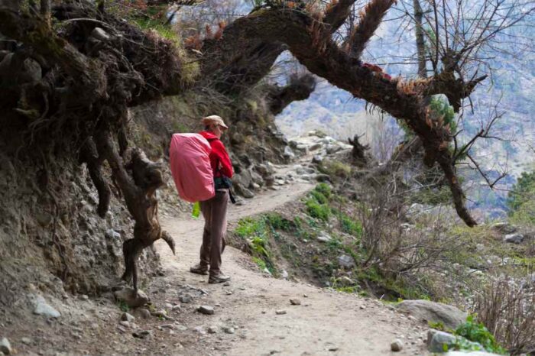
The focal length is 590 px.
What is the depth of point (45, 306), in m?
4.516
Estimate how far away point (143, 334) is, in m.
4.953
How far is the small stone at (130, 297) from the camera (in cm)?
544.5
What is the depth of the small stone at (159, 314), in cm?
559.0
